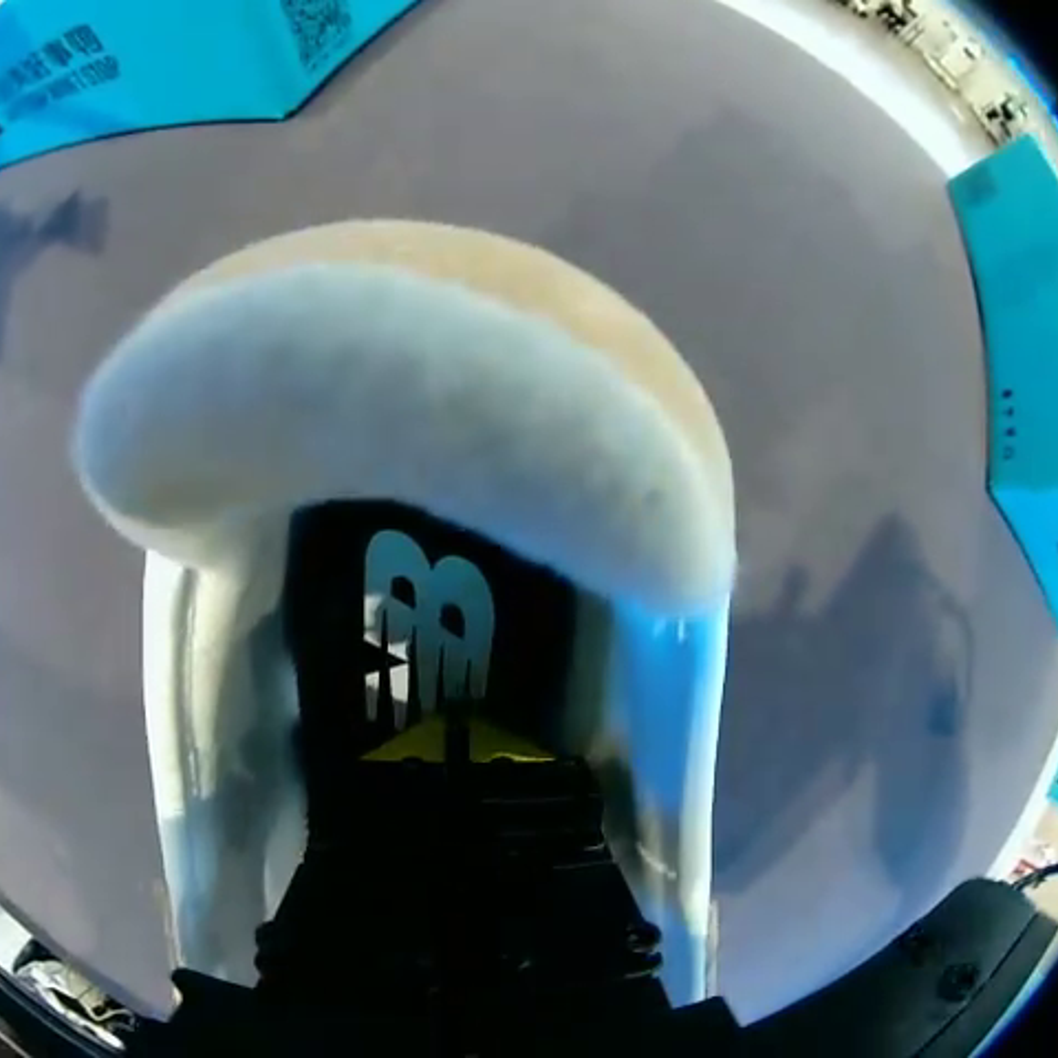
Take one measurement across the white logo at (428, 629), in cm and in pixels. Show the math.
Physical size ≈ 2.9 cm
Edge pixels: (364, 629), (492, 629)
Size in the image = 492 - 364 = 128 px
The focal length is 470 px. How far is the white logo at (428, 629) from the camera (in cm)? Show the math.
Distance = focal length · physical size / size in the image = 470 · 2.9 / 128 = 10.6 cm
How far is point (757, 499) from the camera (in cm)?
13.4
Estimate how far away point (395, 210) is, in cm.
12.8
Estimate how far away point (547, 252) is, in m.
0.129
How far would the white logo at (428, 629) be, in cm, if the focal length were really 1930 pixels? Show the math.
Distance = focal length · physical size / size in the image = 1930 · 2.9 / 128 = 43.7 cm
